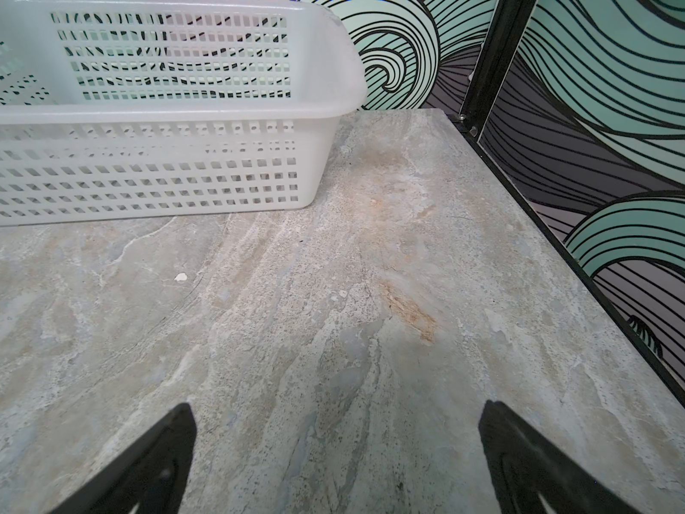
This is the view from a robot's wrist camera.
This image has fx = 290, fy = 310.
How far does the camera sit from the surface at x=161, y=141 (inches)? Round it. 7
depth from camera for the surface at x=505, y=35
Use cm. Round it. 37
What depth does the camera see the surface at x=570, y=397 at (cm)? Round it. 18
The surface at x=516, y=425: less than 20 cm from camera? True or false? True.
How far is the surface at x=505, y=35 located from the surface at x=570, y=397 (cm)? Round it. 40
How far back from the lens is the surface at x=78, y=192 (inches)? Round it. 8
